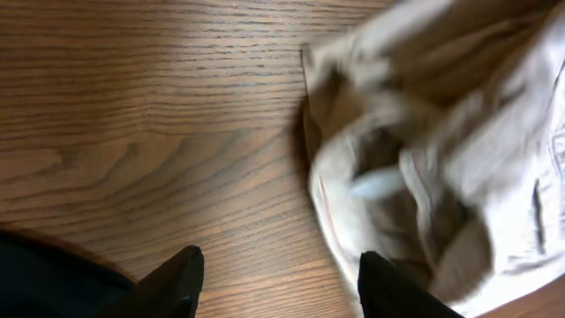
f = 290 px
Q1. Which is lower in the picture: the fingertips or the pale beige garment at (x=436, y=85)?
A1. the fingertips

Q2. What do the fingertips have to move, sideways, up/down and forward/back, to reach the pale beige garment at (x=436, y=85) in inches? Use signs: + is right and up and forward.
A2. [+4.2, +1.2, +5.2]

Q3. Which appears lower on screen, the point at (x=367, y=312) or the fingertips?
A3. the point at (x=367, y=312)

